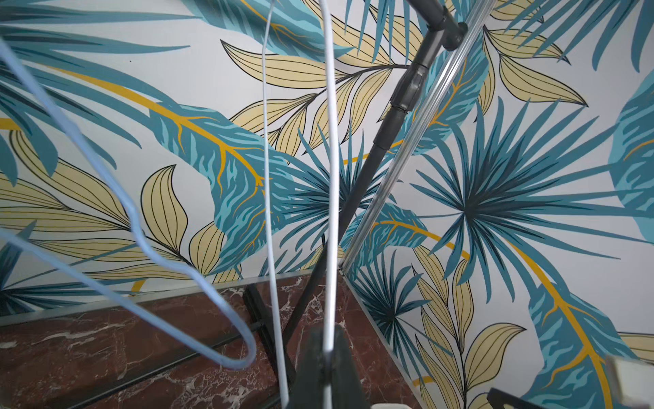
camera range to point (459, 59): 63.0 cm
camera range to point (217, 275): 68.3 cm
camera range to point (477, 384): 57.6 cm
